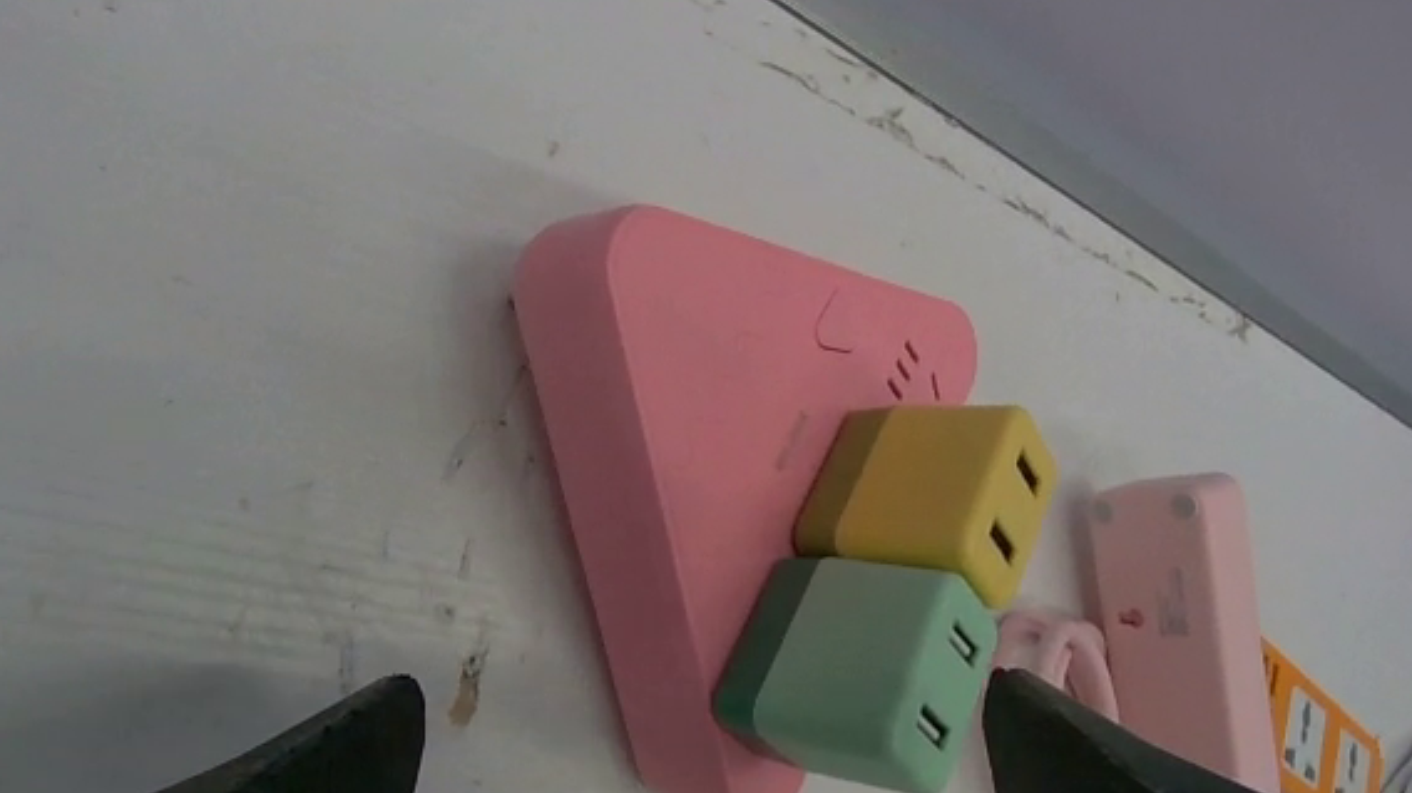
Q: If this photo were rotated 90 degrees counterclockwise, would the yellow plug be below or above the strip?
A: below
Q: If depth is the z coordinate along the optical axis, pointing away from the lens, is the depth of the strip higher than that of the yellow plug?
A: yes
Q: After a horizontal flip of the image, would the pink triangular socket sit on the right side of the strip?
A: yes
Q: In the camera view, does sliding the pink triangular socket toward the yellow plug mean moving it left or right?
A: right
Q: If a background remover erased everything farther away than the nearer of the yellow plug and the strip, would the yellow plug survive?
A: yes
